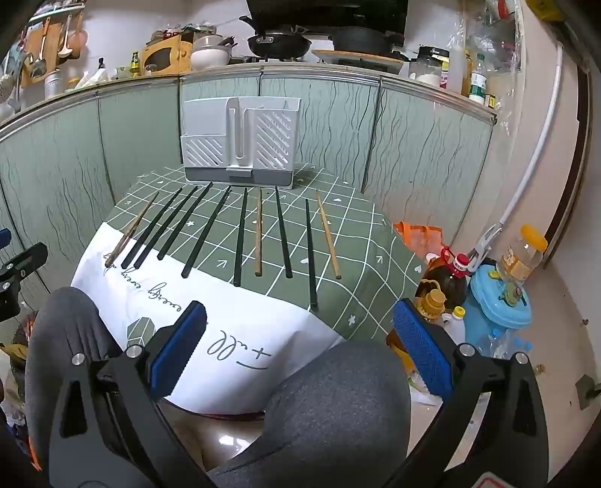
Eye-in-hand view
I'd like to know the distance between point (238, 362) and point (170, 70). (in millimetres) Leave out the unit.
1478

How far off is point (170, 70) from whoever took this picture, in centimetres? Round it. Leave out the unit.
91

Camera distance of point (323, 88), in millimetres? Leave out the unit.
681

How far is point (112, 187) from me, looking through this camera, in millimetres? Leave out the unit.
684

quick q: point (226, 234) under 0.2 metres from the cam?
nope

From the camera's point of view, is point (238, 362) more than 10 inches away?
nope

